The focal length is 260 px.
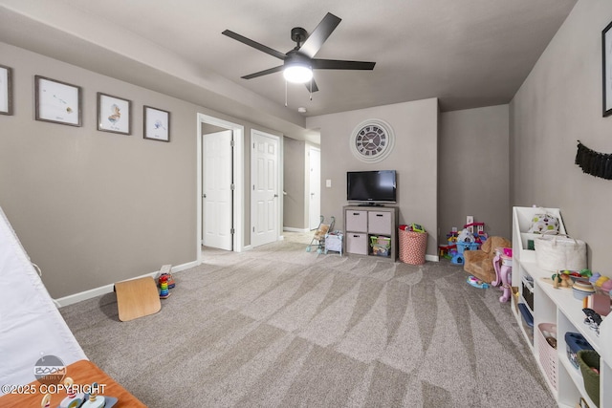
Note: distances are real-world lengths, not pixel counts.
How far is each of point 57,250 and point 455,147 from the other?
532 cm

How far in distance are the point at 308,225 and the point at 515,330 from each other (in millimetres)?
4615

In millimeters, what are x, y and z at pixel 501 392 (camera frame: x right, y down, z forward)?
(1013, 975, 1338)

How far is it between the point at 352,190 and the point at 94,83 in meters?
3.42

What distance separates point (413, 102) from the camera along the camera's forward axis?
3.83m

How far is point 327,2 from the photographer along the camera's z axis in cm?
184

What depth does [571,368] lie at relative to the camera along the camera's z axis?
119 centimetres

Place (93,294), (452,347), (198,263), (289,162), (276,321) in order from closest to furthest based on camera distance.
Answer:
1. (452,347)
2. (276,321)
3. (93,294)
4. (198,263)
5. (289,162)

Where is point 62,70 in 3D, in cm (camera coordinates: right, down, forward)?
(-217, -120, 231)

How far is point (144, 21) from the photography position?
2.07 metres

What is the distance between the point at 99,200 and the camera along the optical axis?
2.60m

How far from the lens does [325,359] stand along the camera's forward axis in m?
1.61

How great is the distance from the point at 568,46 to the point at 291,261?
349 cm

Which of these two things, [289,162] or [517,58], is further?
[289,162]

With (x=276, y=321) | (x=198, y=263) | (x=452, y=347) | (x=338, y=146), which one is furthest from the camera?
(x=338, y=146)

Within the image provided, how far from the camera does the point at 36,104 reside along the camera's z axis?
2172 mm

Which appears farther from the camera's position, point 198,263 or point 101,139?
point 198,263

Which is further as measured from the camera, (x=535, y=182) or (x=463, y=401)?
(x=535, y=182)

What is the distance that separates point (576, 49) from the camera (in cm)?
182

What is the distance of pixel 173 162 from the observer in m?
3.25

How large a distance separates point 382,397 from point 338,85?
318 cm

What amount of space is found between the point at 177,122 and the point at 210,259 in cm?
196

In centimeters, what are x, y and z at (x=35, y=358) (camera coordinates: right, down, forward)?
(-119, 68, 114)
